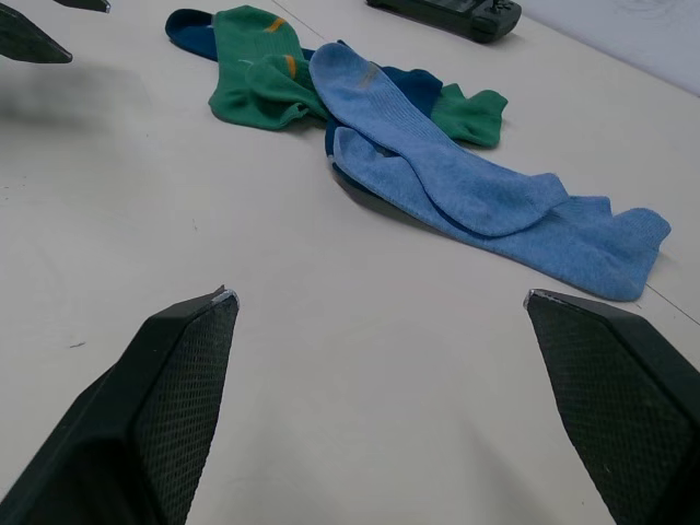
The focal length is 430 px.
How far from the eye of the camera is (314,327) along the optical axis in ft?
0.665

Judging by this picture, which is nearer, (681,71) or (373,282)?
(373,282)

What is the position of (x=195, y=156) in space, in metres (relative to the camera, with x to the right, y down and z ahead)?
(-0.101, -0.069, 0.283)

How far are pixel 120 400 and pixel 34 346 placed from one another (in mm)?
152

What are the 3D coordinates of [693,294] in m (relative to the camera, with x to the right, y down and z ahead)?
(0.222, 0.021, 0.268)

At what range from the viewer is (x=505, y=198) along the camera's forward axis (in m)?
0.278

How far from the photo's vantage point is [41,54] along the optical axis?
260 millimetres

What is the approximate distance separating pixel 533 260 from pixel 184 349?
233 mm

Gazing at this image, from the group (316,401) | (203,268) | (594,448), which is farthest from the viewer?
(203,268)

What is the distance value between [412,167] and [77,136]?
22.3 cm

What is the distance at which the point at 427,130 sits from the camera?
1.118 feet

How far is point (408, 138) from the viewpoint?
1.032 feet

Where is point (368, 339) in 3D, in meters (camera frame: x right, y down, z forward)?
(0.010, 0.037, 0.203)

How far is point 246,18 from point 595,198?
1.230 ft

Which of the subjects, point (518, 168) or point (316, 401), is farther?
point (518, 168)

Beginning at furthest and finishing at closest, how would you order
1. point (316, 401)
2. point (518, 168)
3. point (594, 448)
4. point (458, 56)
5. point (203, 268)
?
point (458, 56) > point (518, 168) > point (203, 268) > point (316, 401) > point (594, 448)

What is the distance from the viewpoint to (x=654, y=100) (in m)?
0.514

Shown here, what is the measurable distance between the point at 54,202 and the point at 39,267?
0.165ft

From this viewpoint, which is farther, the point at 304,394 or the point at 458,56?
the point at 458,56

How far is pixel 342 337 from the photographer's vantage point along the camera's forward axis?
0.201 meters

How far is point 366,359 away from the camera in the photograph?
0.195m

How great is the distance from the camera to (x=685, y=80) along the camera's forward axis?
1.797 ft

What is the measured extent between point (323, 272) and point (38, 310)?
130 mm
